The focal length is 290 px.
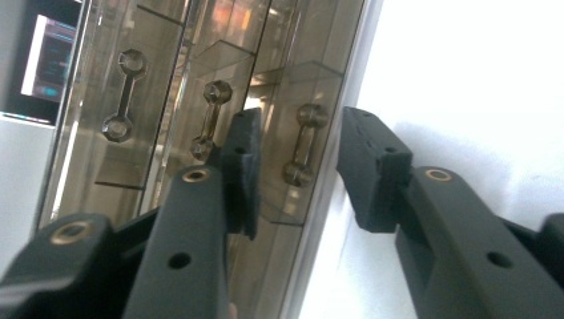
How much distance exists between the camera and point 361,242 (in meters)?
0.109

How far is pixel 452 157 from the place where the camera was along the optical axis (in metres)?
0.086

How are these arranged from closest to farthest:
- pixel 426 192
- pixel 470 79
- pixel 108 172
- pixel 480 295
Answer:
pixel 480 295 → pixel 426 192 → pixel 470 79 → pixel 108 172

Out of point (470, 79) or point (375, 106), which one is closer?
point (470, 79)

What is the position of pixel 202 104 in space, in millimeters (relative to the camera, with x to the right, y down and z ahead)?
(-34, -24, 125)

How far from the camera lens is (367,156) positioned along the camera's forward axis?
7.9 centimetres

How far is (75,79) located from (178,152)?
4.5cm

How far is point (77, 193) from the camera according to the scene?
11.0 cm

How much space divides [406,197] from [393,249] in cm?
3.3

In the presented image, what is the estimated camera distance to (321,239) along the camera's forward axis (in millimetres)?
120

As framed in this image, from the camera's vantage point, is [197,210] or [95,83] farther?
[95,83]

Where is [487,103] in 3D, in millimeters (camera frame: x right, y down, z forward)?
(58, -16, 81)

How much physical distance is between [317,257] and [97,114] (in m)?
0.102

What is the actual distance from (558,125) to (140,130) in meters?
0.131

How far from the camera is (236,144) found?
83 millimetres

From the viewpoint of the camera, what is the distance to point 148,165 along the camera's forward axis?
0.393 feet

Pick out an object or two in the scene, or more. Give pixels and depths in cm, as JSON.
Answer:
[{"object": "brown box", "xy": [200, 100], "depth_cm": 12.5}]

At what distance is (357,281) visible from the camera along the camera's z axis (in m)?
0.107
